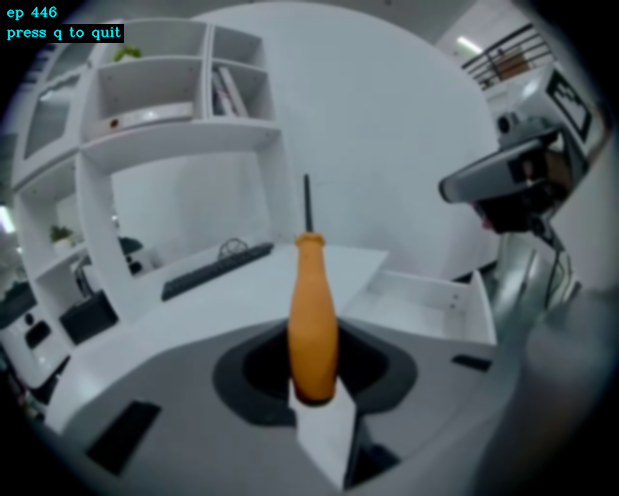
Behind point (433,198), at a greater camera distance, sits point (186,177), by 0.103m.
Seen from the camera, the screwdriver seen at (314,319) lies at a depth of 0.073m.
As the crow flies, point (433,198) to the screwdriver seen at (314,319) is 0.851m.
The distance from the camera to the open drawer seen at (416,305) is 0.336m.
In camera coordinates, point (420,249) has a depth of 0.687m.
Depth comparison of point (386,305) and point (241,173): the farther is point (241,173).
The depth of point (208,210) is 0.804m.
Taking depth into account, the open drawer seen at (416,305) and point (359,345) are 0.401m apart.
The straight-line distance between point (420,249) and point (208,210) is 1.283m.
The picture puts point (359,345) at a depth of 0.062m.
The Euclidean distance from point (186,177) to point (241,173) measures 0.366m.
